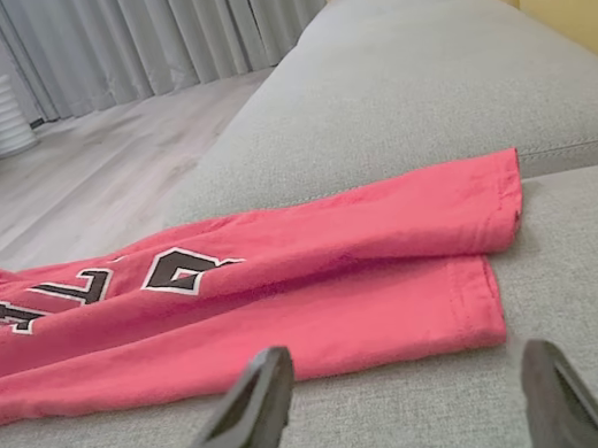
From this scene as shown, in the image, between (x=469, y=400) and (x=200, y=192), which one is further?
(x=200, y=192)

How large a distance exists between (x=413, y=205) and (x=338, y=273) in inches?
3.02

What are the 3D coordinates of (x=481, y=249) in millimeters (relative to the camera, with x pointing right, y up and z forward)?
(88, -12, 267)

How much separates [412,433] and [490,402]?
0.029 meters

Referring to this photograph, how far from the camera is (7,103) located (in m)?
3.234

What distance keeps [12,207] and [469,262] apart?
2.340 m

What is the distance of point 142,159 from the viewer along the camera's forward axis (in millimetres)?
2436

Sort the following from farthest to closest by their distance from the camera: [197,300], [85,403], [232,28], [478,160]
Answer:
[232,28], [478,160], [197,300], [85,403]

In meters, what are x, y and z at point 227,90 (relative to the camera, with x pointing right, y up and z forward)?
(-0.366, 0.703, 3.313)

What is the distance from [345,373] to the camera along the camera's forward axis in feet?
0.722

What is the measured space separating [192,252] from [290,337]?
131mm

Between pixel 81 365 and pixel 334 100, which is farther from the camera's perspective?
pixel 334 100

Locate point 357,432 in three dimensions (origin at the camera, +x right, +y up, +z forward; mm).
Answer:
(20, -73, 190)

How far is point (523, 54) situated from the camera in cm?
72.8

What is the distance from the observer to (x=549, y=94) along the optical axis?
1.885 feet

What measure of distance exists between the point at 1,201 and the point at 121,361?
95.61 inches

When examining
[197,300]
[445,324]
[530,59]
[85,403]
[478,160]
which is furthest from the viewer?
[530,59]

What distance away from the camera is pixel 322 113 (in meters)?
0.706

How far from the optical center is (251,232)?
14.27 inches

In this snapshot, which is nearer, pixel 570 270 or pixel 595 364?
pixel 595 364

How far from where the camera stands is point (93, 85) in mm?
3881

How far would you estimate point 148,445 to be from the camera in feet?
0.726

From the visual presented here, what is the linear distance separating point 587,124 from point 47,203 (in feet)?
6.672
